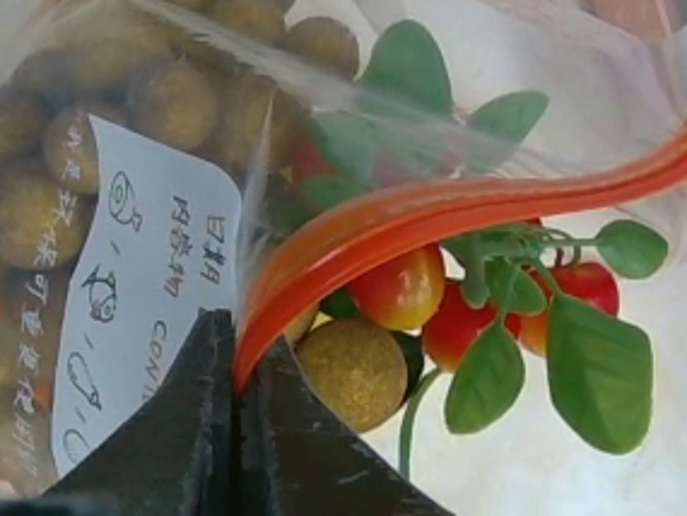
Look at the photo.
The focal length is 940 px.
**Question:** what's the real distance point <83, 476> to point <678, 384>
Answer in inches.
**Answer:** Roughly 16 in in a straight line.

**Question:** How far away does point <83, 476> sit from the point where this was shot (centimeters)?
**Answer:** Roughly 9 cm.

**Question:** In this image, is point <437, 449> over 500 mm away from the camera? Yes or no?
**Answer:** No

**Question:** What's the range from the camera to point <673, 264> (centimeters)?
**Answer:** Roughly 42 cm.

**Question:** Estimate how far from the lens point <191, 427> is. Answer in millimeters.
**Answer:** Close to 97 mm.

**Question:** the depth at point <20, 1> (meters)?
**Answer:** Around 0.32 m.

